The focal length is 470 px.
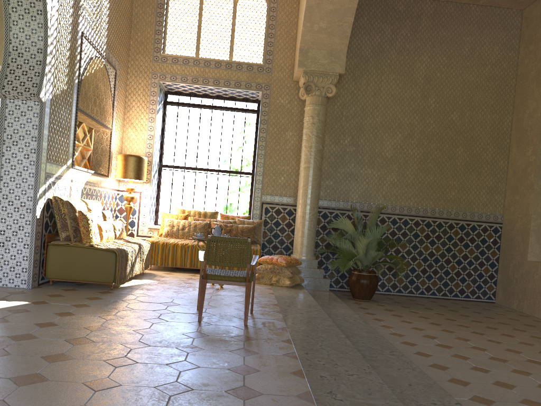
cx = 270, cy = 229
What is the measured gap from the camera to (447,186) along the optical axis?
13.2 metres

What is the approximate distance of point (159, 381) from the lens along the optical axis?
4.10 metres

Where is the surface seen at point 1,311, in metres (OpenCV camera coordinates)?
(-3.52, 1.08, 6.12)

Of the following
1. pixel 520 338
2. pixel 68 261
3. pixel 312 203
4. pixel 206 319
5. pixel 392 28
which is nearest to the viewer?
pixel 206 319

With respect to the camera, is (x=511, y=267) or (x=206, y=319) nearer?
(x=206, y=319)

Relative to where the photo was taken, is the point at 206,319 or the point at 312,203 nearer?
the point at 206,319

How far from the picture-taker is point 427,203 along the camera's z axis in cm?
1323

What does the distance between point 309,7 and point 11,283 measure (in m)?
8.73

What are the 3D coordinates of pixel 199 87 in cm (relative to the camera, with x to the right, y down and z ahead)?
(-196, -393, 1299)

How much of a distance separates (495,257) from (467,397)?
9031mm

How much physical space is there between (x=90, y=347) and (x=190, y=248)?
6.70 metres

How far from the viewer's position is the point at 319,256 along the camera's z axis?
13.1 m

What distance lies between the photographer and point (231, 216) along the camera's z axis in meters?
12.8

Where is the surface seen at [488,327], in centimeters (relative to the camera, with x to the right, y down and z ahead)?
(456, 205, 976)

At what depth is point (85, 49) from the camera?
9461 millimetres

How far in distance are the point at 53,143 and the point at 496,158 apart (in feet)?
37.6

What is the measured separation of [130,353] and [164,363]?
1.58 ft

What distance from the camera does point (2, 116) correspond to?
25.2ft

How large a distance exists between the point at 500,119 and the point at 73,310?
1223 centimetres

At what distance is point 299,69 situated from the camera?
11.9m

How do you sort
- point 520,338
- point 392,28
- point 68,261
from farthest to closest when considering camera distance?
point 392,28 > point 520,338 > point 68,261

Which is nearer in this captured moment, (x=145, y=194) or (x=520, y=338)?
(x=520, y=338)

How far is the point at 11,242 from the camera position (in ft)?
25.4
